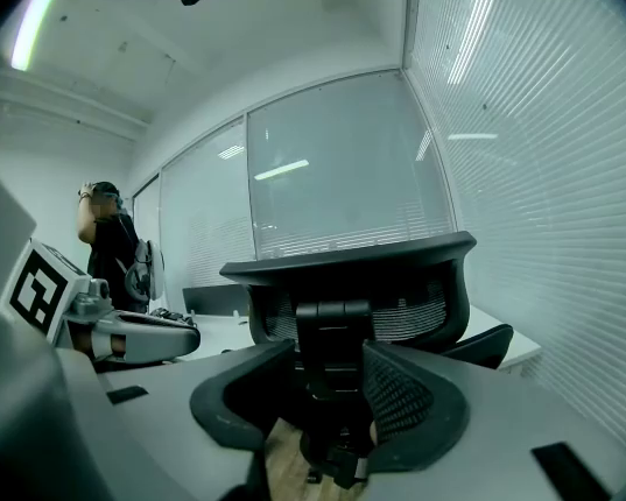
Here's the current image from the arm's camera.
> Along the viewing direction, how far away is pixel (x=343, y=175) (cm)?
100.5
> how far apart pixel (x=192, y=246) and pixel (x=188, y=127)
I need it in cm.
135.2
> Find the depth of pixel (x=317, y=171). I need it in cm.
105.4
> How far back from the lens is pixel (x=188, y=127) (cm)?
149.5
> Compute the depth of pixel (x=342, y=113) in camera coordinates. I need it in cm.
101.2
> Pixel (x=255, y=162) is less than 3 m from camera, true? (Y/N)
Y
